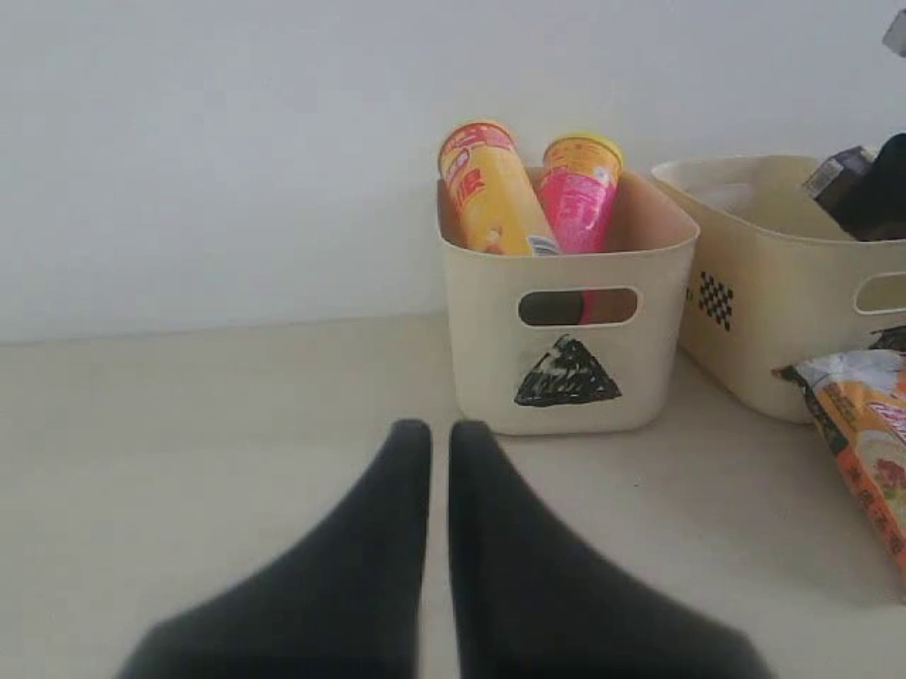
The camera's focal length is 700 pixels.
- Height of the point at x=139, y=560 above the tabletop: 0.0 cm
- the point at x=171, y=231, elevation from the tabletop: 11.1 cm
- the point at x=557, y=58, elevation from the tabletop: 24.3 cm
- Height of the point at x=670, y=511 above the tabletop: 0.0 cm
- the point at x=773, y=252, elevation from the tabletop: 12.9 cm
